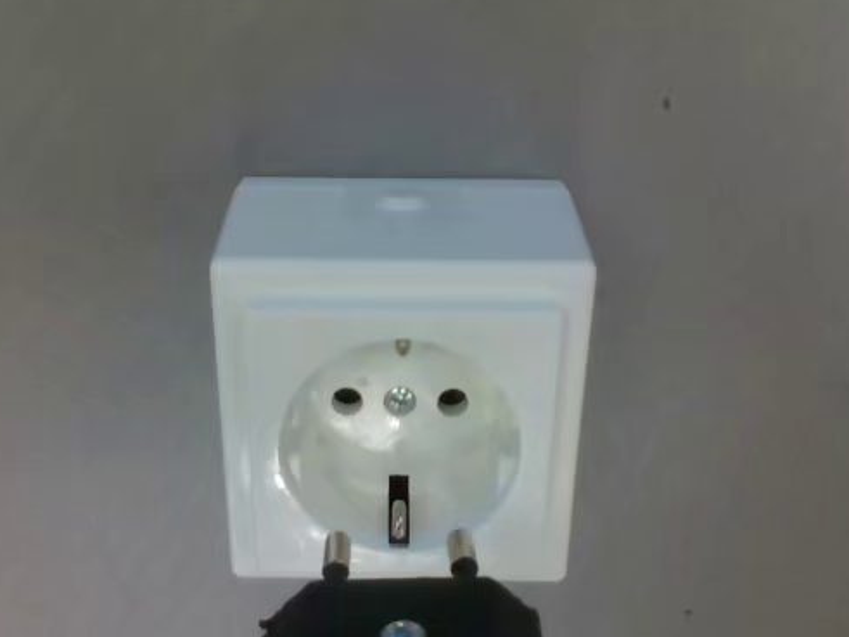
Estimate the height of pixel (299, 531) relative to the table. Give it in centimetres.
It's 5 centimeters up.
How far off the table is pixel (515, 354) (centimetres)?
It's 5 centimeters up.
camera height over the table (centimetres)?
It's 20 centimeters up.
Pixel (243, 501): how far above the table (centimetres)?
It's 5 centimeters up.
